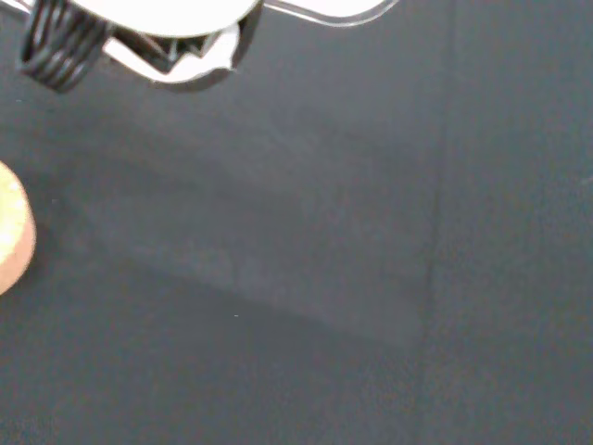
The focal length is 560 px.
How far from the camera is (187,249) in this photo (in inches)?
12.64

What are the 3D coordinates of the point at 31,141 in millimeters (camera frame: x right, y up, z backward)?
(-151, 46, -322)

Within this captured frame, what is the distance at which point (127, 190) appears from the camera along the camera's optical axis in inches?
12.84

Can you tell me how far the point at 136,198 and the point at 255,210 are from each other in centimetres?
6.9

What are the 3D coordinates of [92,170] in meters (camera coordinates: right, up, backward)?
(-0.118, 0.030, -0.325)

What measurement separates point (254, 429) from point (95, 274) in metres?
0.115

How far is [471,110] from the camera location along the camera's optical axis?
437mm

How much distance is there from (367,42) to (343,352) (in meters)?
0.243

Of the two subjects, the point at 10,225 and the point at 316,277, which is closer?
the point at 10,225

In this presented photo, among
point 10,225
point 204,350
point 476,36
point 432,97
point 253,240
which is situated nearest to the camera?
point 10,225

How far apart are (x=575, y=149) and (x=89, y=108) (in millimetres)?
362

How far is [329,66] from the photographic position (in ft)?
1.357

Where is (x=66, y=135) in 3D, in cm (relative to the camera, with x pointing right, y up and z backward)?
(-13.4, 5.1, -32.9)

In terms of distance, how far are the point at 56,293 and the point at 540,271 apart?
304mm

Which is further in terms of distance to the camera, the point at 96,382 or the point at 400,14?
the point at 400,14

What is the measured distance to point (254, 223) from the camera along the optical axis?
1.117ft

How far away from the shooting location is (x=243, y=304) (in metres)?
0.317

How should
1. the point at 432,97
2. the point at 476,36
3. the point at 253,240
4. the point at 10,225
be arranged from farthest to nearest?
the point at 476,36, the point at 432,97, the point at 253,240, the point at 10,225

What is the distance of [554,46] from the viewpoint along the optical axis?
50.1 cm

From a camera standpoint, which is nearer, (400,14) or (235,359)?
(235,359)

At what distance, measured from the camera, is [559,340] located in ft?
1.211

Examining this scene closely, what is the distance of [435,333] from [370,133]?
14.5cm

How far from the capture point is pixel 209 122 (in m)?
0.362
